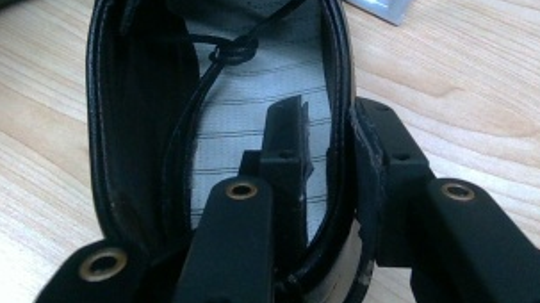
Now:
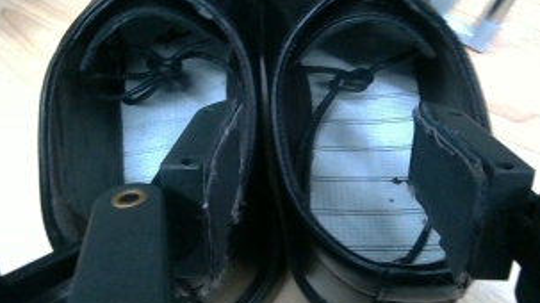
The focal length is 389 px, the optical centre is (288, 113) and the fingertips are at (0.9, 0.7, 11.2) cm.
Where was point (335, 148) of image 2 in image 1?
[224, 134]
